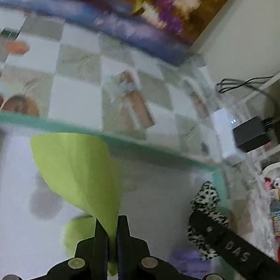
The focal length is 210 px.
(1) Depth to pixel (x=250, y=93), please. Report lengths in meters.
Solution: 0.643
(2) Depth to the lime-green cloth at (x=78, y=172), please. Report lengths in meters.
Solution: 0.107
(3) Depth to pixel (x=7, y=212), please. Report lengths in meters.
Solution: 0.132
